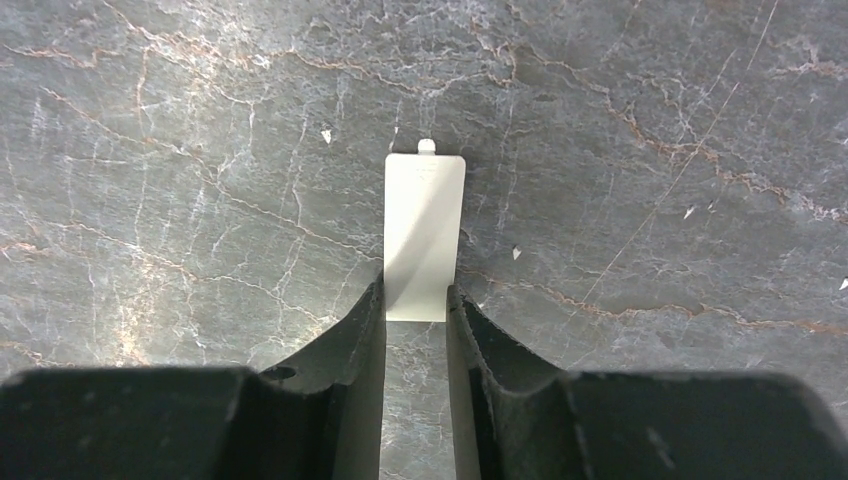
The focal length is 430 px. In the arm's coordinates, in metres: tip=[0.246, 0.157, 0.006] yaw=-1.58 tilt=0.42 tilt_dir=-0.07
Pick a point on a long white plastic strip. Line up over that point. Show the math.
Long white plastic strip: at (425, 175)
Where the gripper would land: (417, 289)
Error right in the image: about 0.003 m
Error up in the image: about 0.041 m
Image right, in the arm's axes = (cos(yaw), sin(yaw)) = (cos(-1.58), sin(-1.58)) = (-0.009, -1.000)
Image up, in the arm's axes = (-sin(yaw), cos(yaw)) = (1.000, -0.009)
Move = error right * image right + error up * image up = 0.003 * (-0.009, -1.000) + 0.041 * (1.000, -0.009) = (0.041, -0.003) m
New position = tip + move = (0.246, 0.157) + (0.041, -0.003) = (0.287, 0.154) m
Distance to move = sqrt(0.041^2 + (-0.003)^2) = 0.041 m
Already lined up (within 0.02 m)? 0.041 >= 0.02, so no
